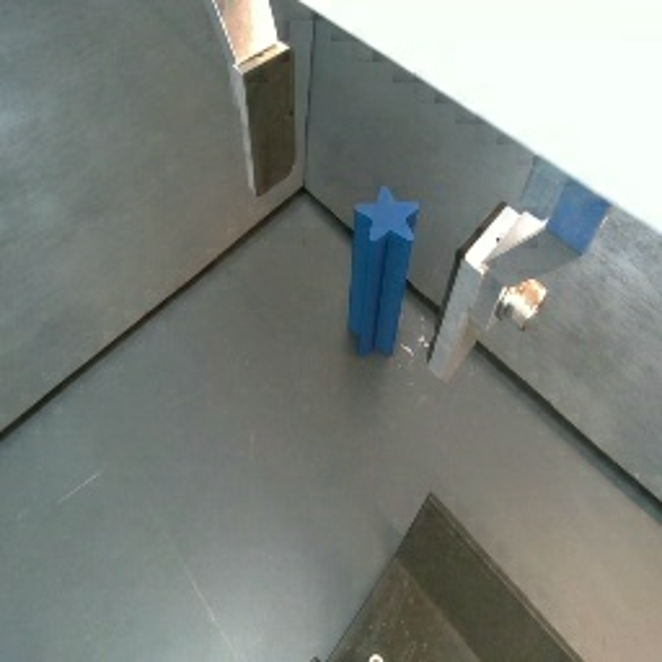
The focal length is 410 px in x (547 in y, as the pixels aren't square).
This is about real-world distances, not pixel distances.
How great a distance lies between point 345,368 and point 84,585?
214 mm

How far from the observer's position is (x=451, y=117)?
0.350 m

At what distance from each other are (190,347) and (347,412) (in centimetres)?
14.1

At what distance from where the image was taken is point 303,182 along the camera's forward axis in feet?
1.415

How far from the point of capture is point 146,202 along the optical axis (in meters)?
0.348

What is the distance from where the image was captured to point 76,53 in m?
0.316

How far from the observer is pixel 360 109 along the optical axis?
0.394m

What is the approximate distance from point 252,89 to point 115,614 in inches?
9.97

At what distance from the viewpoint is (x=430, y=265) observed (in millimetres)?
355

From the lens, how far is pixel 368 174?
389 millimetres

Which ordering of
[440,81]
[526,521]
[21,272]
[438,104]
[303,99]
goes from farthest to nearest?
[303,99] → [438,104] → [21,272] → [526,521] → [440,81]

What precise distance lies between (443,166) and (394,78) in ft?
0.275

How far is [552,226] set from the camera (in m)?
0.088

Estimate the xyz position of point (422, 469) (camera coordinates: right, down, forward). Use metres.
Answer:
(0.073, 0.074, 0.295)

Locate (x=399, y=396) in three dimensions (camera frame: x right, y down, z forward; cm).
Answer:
(6.1, 3.8, 32.3)

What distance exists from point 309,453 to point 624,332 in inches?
9.25

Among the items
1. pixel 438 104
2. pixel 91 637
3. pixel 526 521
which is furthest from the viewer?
pixel 438 104

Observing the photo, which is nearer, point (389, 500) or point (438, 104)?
point (389, 500)

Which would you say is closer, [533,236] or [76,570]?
[533,236]

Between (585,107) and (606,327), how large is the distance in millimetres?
277

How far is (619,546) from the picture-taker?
0.270 meters

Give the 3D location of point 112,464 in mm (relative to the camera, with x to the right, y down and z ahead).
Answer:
(-156, 72, 297)

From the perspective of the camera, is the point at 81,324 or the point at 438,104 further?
the point at 438,104
